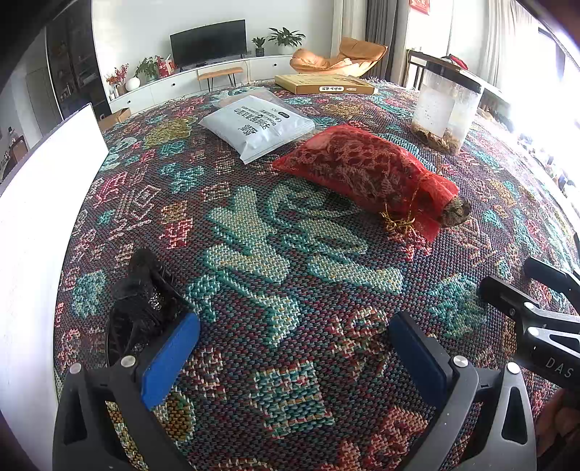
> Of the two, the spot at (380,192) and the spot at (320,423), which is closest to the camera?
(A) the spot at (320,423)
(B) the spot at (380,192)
A
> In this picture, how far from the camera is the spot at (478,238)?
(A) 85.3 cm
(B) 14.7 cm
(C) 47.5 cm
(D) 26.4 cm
B
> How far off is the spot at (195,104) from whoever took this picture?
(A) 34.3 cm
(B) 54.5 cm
A
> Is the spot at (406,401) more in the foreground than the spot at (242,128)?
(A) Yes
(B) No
A
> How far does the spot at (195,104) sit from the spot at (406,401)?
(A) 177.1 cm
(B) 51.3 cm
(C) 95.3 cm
B
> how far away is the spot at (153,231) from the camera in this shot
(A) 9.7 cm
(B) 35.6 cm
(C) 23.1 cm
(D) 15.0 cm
D
